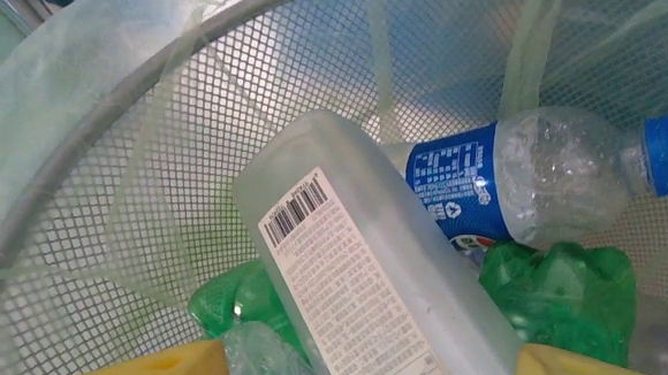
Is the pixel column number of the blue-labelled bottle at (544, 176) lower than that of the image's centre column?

no

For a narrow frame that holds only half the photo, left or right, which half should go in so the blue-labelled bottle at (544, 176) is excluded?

left

